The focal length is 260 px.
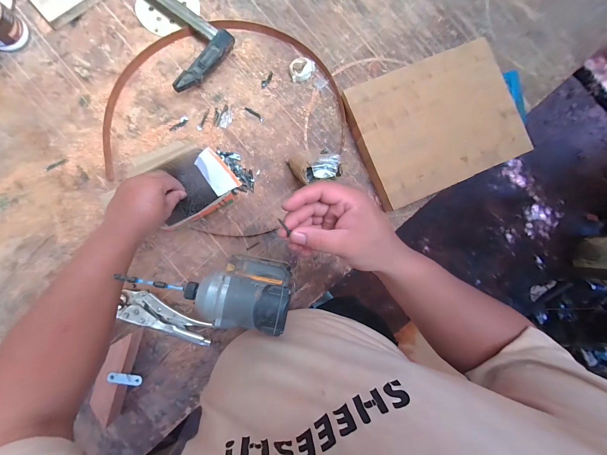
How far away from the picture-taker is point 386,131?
1.664ft

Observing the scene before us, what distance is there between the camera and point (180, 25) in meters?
0.513

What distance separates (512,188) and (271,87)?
64.06 inches

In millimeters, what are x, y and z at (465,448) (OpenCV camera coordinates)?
(100, 137, 160)

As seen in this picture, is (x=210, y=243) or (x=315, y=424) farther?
(x=210, y=243)

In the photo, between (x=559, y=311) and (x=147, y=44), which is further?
(x=559, y=311)

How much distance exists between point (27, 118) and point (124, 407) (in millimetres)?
567

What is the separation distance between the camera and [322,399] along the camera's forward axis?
0.726 feet

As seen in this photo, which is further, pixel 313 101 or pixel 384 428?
pixel 313 101

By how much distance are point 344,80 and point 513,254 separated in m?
1.548

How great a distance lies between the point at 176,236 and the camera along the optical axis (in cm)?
50.9

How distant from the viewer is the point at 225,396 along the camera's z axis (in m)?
0.267

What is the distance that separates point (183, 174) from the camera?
0.473 metres

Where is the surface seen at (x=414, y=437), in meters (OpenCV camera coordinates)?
(0.073, 0.139, 0.172)

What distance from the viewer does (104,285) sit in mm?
314

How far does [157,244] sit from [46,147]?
27.5cm

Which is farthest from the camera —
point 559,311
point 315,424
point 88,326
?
point 559,311

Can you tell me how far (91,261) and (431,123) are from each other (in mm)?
612

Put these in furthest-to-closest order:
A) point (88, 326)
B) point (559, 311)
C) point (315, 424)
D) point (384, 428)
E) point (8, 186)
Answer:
1. point (559, 311)
2. point (8, 186)
3. point (88, 326)
4. point (315, 424)
5. point (384, 428)

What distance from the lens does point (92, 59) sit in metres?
0.505

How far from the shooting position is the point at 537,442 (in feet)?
0.536

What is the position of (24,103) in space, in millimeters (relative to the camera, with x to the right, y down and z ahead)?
(-526, -234, 488)

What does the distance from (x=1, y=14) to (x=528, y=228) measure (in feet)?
7.039
